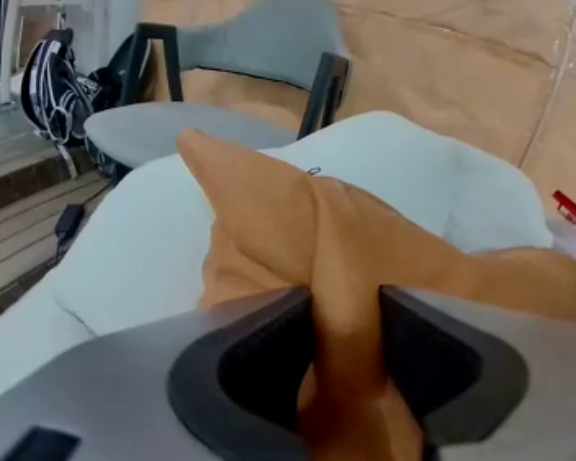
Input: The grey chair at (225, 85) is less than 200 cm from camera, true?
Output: yes
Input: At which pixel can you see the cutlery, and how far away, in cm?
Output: cutlery not found
